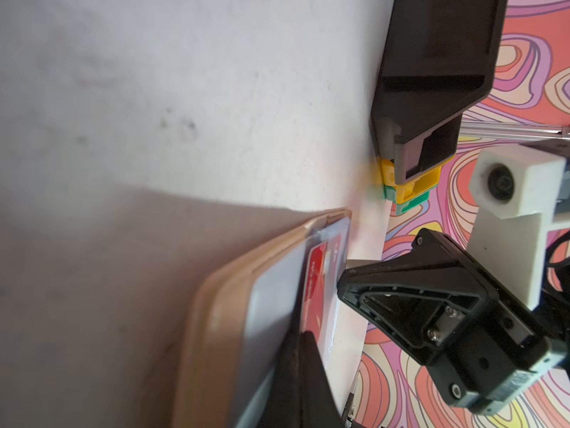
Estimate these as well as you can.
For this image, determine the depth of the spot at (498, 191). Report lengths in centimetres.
13.3 cm from the camera.

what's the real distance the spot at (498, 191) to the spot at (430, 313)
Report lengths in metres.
Approximately 0.087 m.

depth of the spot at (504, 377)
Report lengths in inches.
About 5.3 in from the camera.

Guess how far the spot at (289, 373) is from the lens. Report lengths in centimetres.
Around 7.1 cm.

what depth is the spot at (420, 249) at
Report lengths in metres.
It's 0.177 m away.

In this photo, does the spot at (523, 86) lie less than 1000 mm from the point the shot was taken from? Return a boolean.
true

